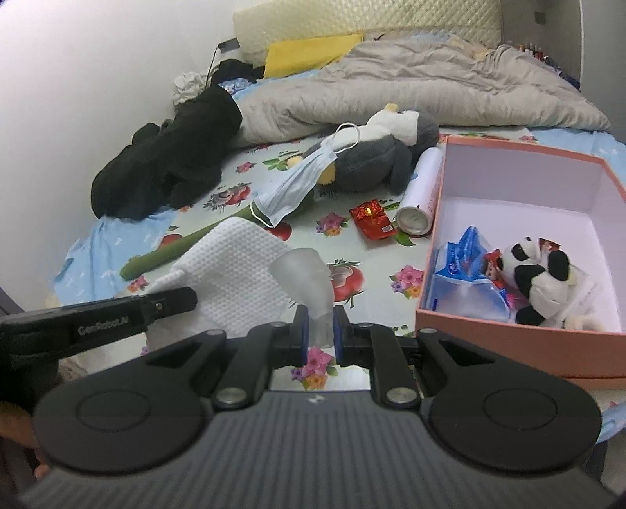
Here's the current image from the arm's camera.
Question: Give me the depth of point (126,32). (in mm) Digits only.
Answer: 1139

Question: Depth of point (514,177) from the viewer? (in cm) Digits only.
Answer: 40.6

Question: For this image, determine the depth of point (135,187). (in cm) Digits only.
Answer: 67.9

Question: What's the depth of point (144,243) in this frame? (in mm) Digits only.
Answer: 616

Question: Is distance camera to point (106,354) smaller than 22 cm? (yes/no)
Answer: no

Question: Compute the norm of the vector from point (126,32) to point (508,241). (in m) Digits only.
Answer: 2.111

